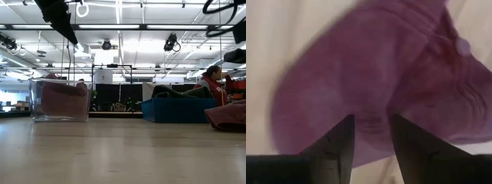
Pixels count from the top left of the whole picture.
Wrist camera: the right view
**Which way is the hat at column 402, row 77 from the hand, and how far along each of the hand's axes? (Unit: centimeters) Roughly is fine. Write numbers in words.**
three centimetres to the right; two centimetres up; five centimetres forward

